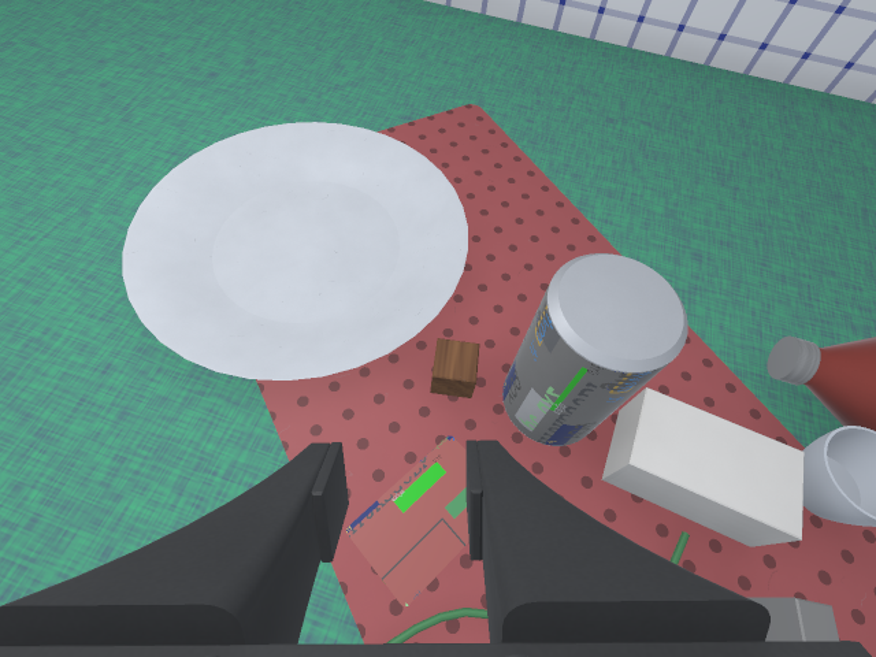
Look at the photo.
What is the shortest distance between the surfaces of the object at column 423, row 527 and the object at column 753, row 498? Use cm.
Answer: 6.2 cm
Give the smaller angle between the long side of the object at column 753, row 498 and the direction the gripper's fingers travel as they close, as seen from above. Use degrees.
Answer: 25°
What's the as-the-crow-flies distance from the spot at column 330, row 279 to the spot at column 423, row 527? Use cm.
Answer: 19.0 cm
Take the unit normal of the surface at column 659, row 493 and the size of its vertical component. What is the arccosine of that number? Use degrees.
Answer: 90°
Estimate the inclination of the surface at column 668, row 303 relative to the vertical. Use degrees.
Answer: 90°
